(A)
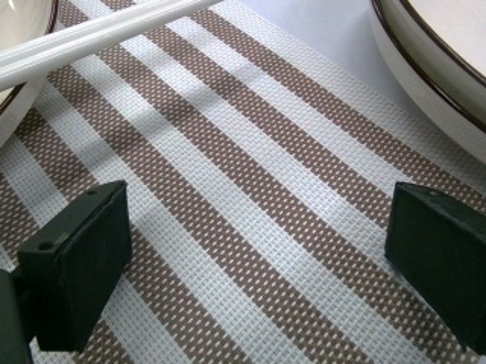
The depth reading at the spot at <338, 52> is 14.5 centimeters.
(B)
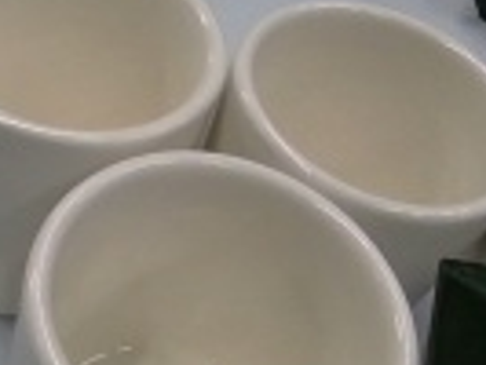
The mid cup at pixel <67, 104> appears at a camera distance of 19.6 centimeters.
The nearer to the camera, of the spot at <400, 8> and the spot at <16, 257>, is the spot at <16, 257>.
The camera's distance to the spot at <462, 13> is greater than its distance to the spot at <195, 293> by 17.8 centimeters.
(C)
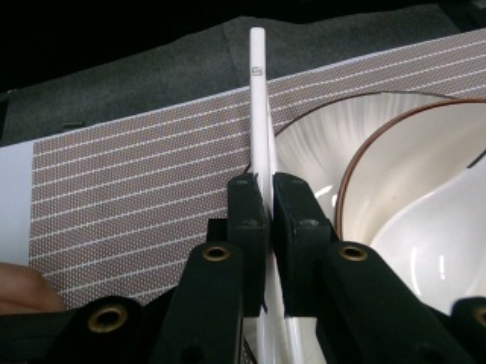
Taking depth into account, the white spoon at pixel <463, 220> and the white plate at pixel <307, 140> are 8.7 centimeters apart.
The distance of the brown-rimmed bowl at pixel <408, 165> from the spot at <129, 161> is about 17.1 centimeters.
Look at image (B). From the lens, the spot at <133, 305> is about 16.7 centimeters away.
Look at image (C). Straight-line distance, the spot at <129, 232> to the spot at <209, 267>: 14.9 centimeters.
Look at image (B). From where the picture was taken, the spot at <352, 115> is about 20.3 centimeters away.
